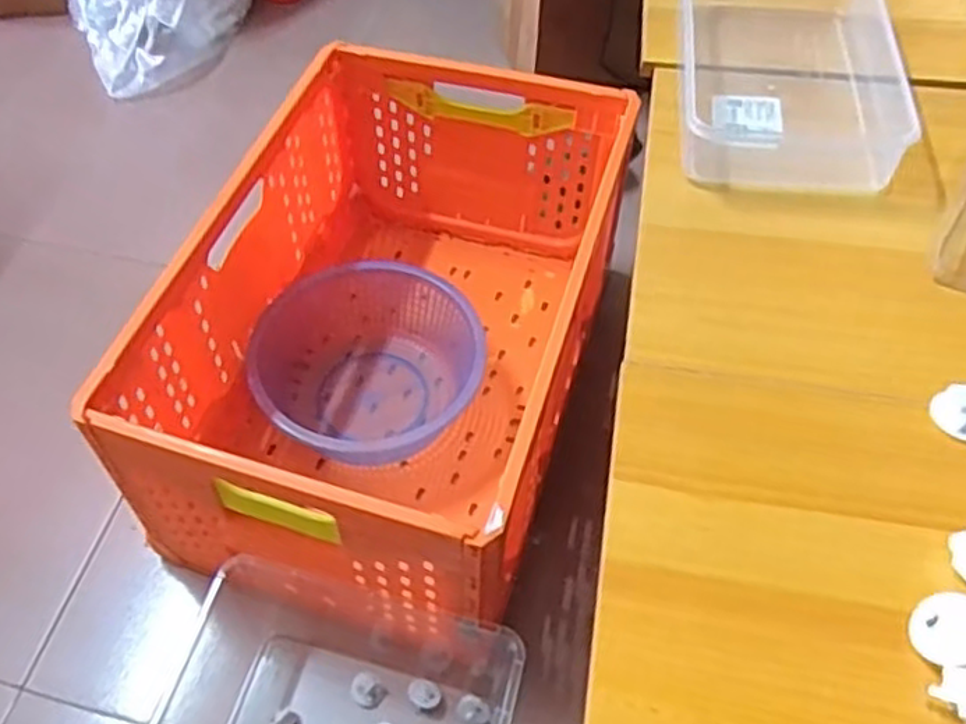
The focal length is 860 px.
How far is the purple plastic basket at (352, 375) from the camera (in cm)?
109.0
